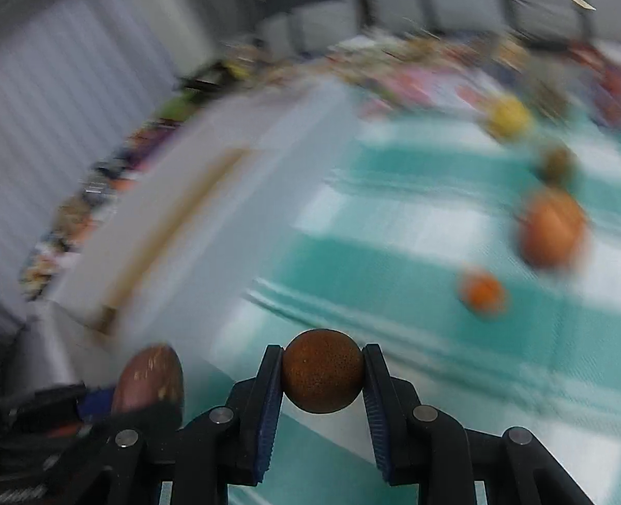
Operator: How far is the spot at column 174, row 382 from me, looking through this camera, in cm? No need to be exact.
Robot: Measured from the camera, the spot at column 174, row 382 is 14 cm away.
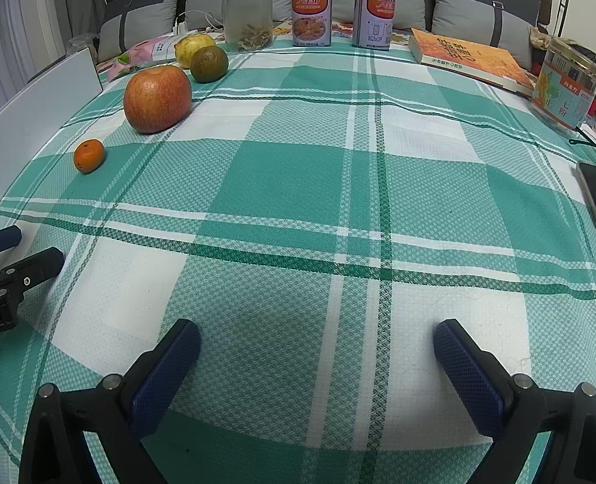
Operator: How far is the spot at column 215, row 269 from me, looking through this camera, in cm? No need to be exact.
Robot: Measured from the camera, the spot at column 215, row 269 is 13 cm away.
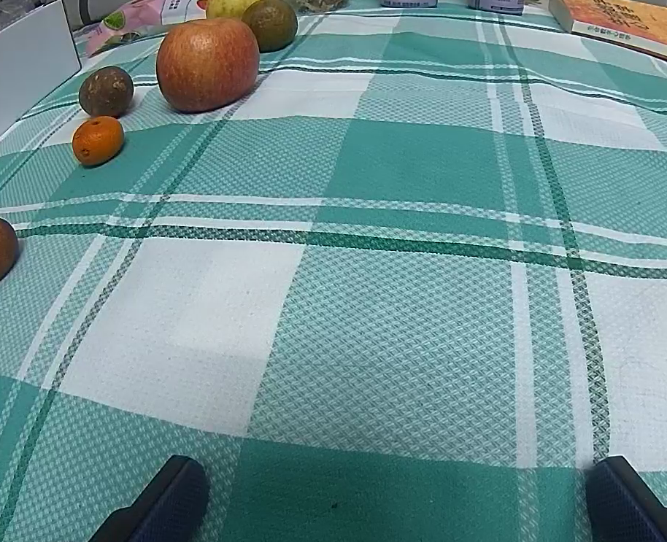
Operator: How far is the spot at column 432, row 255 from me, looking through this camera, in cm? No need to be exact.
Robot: Measured from the camera, the spot at column 432, row 255 is 16 cm away.
